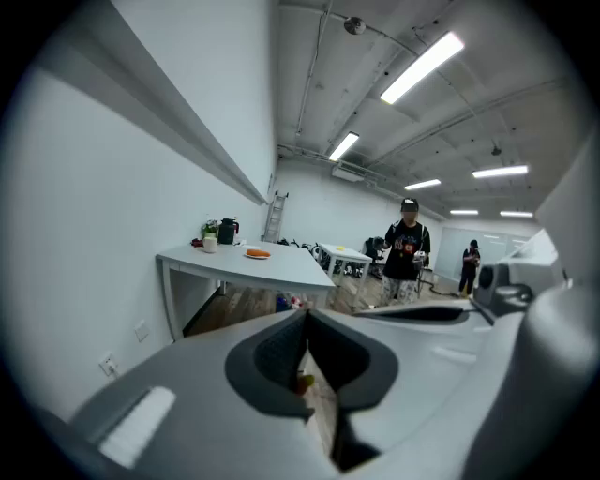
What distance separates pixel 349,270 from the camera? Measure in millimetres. The distance from the camera to pixel 349,270 is 3309mm.
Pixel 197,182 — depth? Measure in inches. Along the camera's viewing axis, pixel 197,182 is 32.2in out.
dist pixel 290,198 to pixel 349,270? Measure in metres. From pixel 290,198 to pixel 349,270 it is 2.640m.
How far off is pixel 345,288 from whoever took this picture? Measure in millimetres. Relative to the camera, pixel 345,288 sits at a depth of 2401mm.
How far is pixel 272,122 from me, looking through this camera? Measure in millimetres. Pixel 272,122 has a depth from the camera of 1953mm.
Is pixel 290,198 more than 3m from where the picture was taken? Yes
